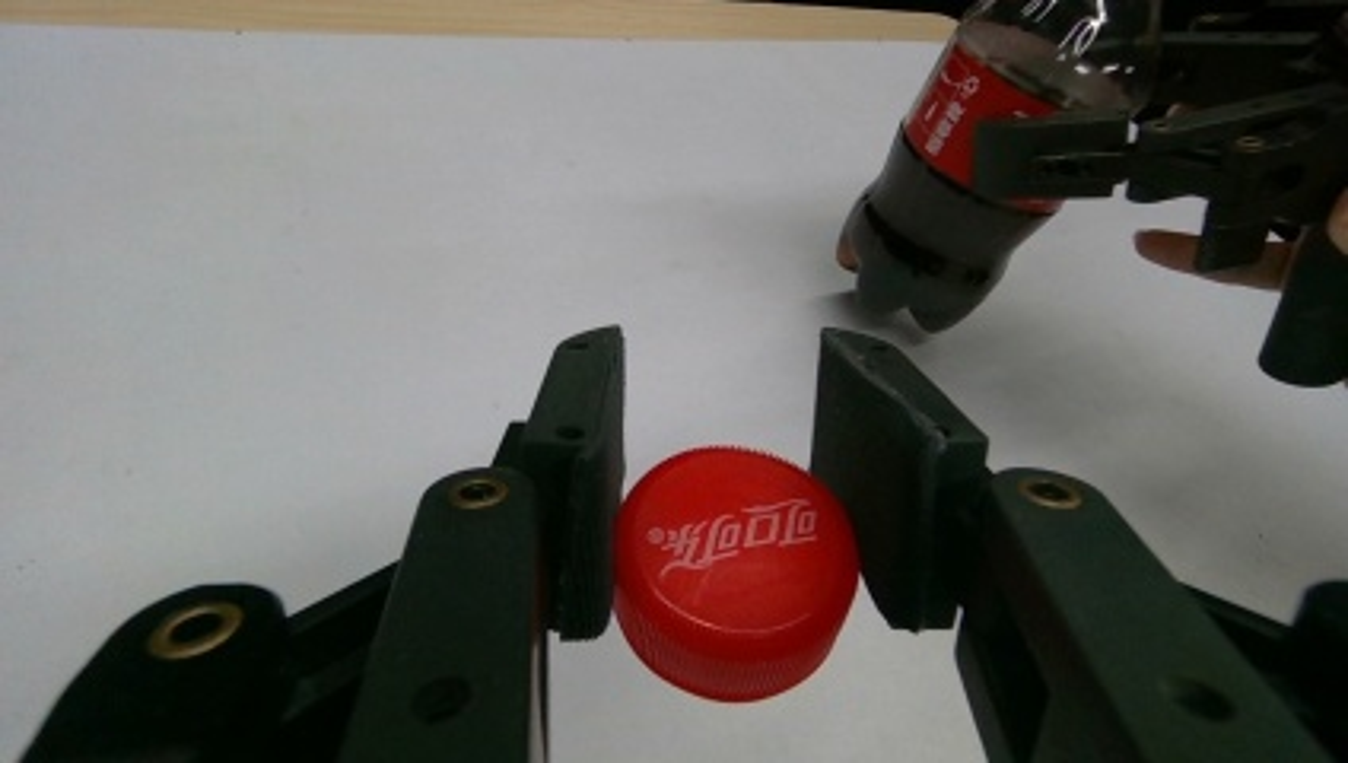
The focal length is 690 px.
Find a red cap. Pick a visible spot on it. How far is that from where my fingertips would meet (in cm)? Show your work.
Where the fingertips would meet: at (735, 394), depth ≈ 11.2 cm
Red cap: at (732, 570), depth ≈ 8.4 cm
Ahead = object depth − fingertip depth = 8.4 − 11.2 = -2.8 cm
Right of the fingertips ≈ -0.3 cm
Down from the fingertips ≈ 2.1 cm
Distance = √(ahead² + right² + down²) = √((-2.8)² + (-0.3)² + 2.1²) = 3.5 cm
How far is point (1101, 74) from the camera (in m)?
0.203
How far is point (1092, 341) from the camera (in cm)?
33.7
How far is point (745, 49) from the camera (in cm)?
42.4
